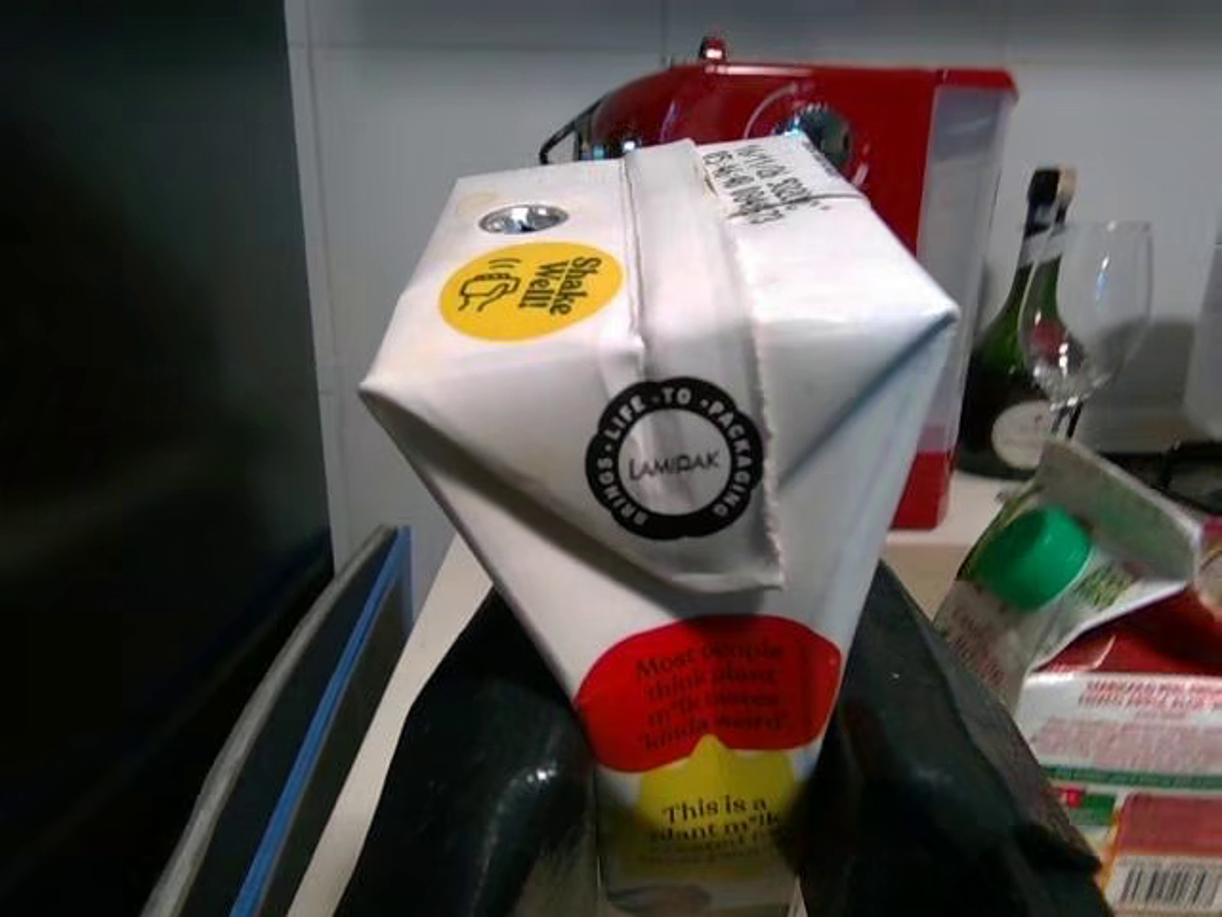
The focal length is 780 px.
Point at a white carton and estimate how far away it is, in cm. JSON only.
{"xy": [655, 396], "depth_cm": 5.5}
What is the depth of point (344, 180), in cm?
61.1
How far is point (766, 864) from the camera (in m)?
0.067
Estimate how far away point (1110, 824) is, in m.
0.195
